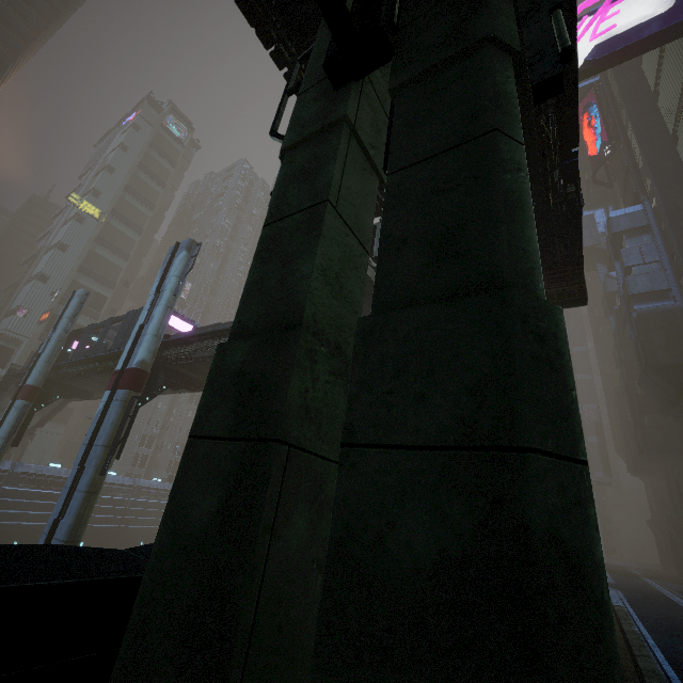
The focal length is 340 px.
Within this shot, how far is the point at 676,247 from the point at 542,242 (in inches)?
1244

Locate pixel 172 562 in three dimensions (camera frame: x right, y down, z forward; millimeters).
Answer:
(-868, 1136, 1752)

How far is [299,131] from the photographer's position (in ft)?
10.6

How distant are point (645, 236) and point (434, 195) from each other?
154ft

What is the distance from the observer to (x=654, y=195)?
113 ft

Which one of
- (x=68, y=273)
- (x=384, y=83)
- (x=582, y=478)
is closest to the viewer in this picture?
(x=582, y=478)

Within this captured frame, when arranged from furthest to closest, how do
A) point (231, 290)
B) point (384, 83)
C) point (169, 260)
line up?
point (231, 290) → point (169, 260) → point (384, 83)

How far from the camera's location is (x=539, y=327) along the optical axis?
1.37 meters

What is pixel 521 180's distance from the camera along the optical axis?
72.1 inches

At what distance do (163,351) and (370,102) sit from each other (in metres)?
17.9

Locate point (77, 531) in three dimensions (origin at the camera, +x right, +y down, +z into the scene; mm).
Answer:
(-10441, 7530, 13500)

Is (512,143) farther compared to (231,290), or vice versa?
(231,290)

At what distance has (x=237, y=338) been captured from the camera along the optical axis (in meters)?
2.39

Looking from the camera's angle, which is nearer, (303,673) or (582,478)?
(582,478)

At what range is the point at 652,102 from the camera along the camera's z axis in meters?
38.3

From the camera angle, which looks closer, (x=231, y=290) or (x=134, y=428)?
(x=134, y=428)

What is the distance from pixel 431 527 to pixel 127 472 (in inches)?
2553

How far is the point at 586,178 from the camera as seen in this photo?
5644 cm

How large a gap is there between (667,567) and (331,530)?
75664 millimetres

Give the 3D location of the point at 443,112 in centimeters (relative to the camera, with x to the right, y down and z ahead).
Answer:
(67, -151, 225)

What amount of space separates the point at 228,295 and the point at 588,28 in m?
66.0

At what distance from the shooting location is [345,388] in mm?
2320

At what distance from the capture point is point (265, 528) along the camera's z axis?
159 centimetres
